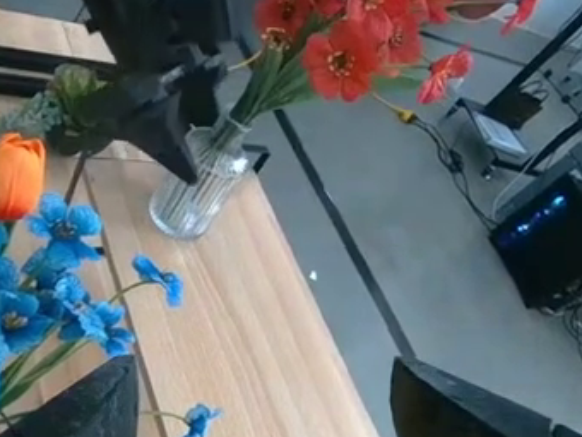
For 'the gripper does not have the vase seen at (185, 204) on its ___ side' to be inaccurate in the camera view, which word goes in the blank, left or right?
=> left
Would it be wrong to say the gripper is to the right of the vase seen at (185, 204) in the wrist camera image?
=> no
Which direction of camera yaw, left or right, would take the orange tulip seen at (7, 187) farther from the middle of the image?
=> right
